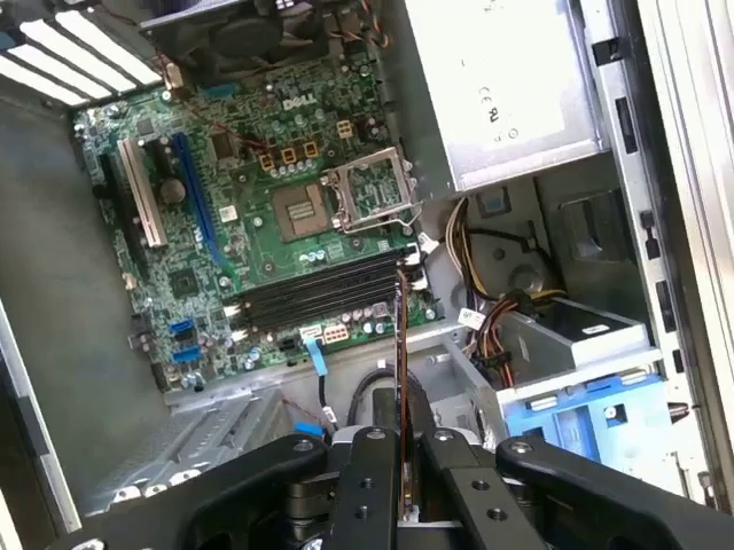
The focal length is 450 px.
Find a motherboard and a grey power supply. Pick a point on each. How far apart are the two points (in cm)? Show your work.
Motherboard: pixel (231, 219), depth ≈ 36.7 cm
Grey power supply: pixel (505, 80), depth ≈ 22.3 cm
Offset in the image plane ≈ 18.6 cm
Depth offset = 36.7 − 22.3 = 14.4 cm
Straight-line distance = √(offset in the image plane² + depth offset²) = √(18.6² + 14.4²) = 23.5 cm
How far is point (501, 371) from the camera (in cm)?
36.5
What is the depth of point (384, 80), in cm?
36.3
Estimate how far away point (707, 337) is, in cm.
22.1
